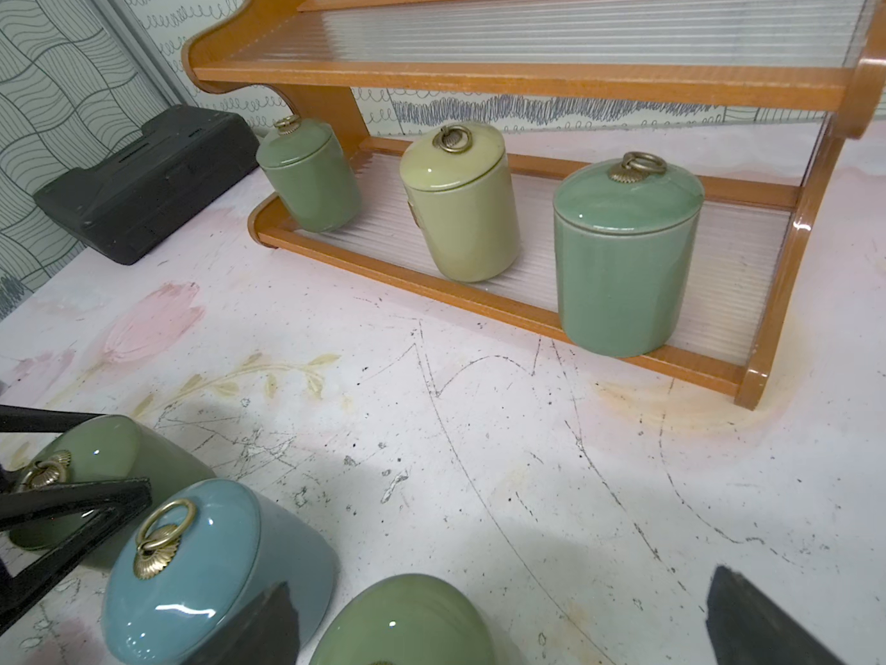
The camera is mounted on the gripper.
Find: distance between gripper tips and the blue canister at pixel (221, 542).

159 mm

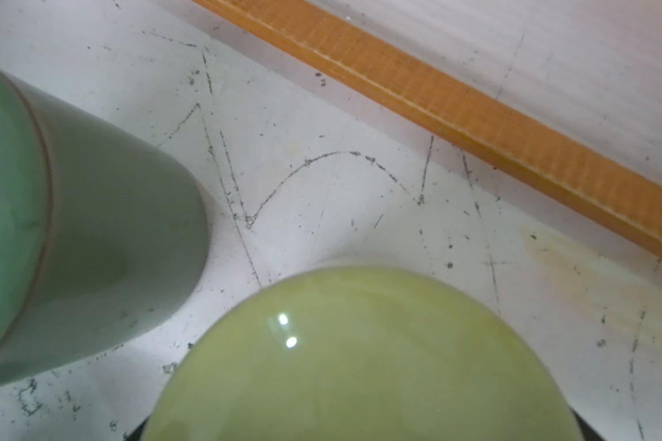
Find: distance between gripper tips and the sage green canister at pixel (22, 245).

81 mm

